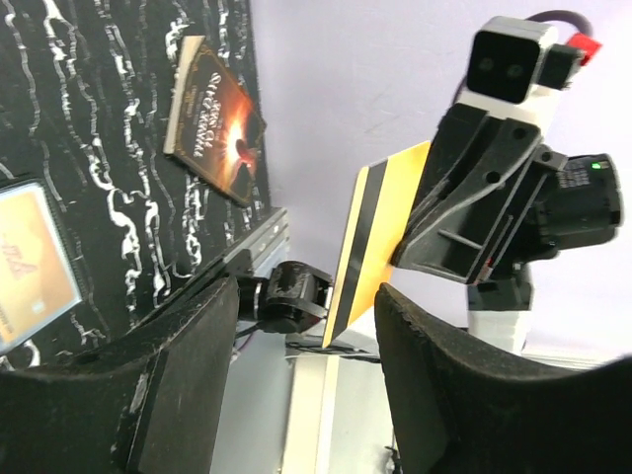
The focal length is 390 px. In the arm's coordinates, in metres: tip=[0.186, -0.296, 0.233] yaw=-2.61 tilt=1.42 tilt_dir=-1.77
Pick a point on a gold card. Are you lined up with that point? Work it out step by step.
Gold card: at (38, 283)
Where the gripper would land if it went straight down: left of the picture
Gap right in the picture ≈ 0.067 m
Gap up in the picture ≈ -0.017 m
Picture right, in the arm's axes = (cos(yaw), sin(yaw)) = (cos(-2.61), sin(-2.61)) = (-0.862, -0.507)
Picture up, in the arm's axes = (-sin(yaw), cos(yaw)) = (0.507, -0.862)
Move = gap right * picture right + gap up * picture up = 0.067 * (-0.862, -0.507) + (-0.017) * (0.507, -0.862) = (-0.066, -0.019) m
New position = tip + move = (0.186, -0.296) + (-0.066, -0.019) = (0.120, -0.315) m
Length of the move = sqrt((-0.066)^2 + (-0.019)^2) = 0.069 m
Lined up (within 0.02 m)? 0.069 >= 0.02, so no
